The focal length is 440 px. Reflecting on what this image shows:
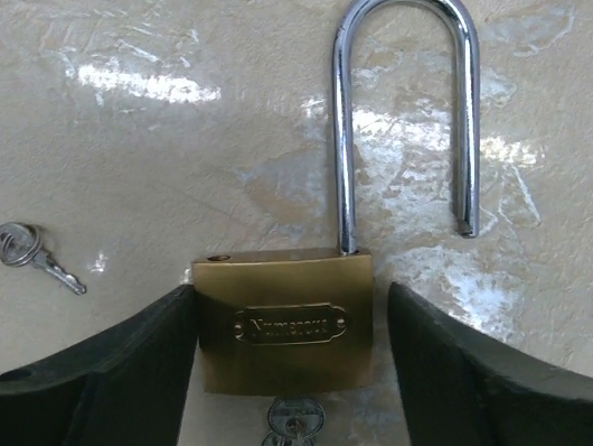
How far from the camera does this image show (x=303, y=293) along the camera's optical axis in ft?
0.452

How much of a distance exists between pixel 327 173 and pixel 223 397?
89mm

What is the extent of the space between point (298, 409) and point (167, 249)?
0.243ft

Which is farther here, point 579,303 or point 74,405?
point 579,303

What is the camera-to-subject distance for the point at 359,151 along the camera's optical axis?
145 mm

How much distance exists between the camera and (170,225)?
0.488 ft

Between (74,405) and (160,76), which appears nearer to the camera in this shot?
(74,405)

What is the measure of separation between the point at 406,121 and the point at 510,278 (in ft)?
0.212

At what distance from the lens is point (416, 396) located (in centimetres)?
11.1

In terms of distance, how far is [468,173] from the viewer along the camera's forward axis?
144 millimetres

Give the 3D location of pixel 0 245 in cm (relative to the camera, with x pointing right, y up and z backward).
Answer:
(-10.1, -0.8, -14.8)

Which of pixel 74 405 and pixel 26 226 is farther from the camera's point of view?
pixel 26 226

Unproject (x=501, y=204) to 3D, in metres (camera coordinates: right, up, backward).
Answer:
(0.068, 0.006, -0.146)

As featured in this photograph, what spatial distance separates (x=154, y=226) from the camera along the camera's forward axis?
5.86 inches

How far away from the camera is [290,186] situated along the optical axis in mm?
146

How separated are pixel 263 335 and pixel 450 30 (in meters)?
0.112

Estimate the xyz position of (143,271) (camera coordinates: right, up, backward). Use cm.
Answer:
(-5.3, -1.7, -15.1)

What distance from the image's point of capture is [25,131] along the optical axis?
145 millimetres

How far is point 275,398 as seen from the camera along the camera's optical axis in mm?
157

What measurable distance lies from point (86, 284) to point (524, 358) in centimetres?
13.6

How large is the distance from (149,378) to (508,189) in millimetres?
123
